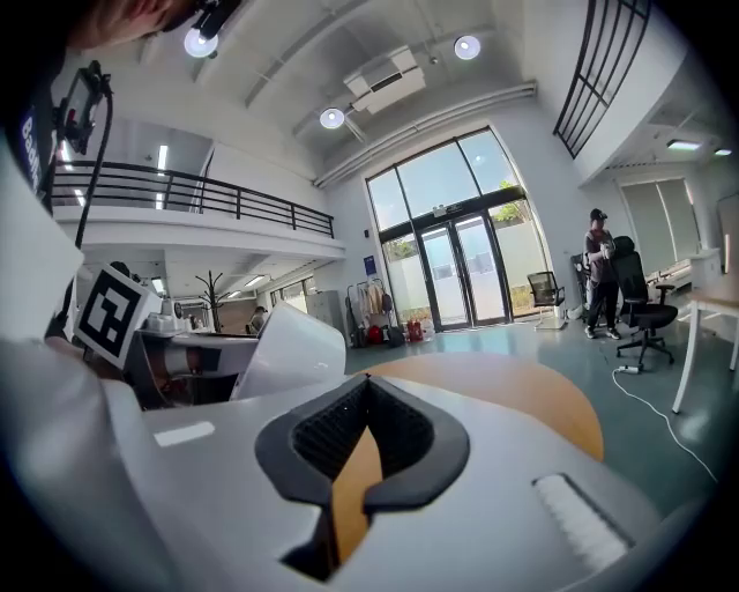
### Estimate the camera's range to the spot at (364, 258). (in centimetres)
415 centimeters

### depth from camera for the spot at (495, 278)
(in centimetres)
304 centimeters

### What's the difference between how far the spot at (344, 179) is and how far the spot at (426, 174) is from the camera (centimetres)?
80 centimeters

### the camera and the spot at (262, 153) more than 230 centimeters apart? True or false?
true

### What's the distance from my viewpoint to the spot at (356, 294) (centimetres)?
419 centimeters

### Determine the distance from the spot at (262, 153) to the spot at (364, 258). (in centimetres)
344 centimeters

